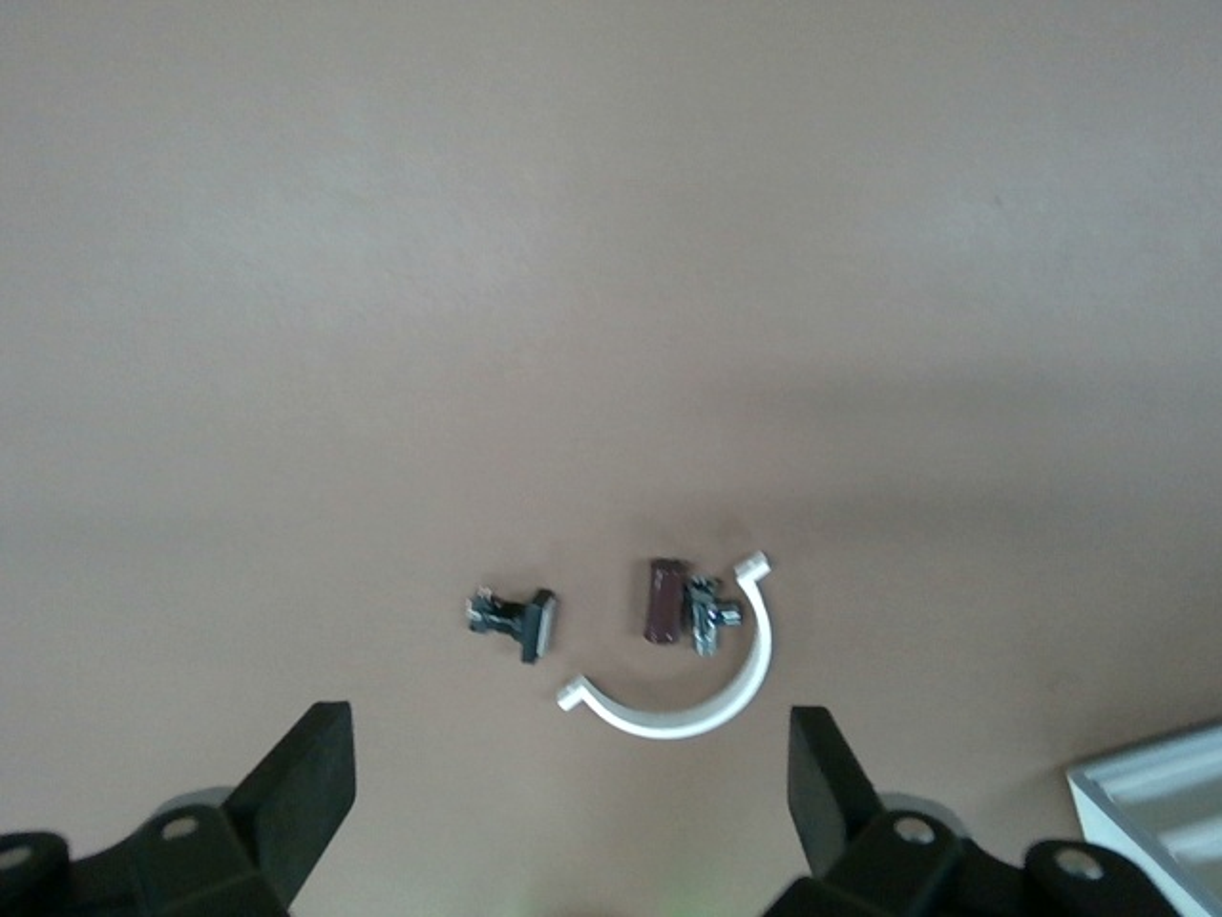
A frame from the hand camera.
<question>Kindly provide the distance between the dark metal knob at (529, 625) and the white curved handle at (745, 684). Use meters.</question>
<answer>0.175 m.</answer>
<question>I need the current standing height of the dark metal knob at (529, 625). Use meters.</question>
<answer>0.029 m.</answer>
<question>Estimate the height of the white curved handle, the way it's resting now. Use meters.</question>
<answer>0.018 m.</answer>
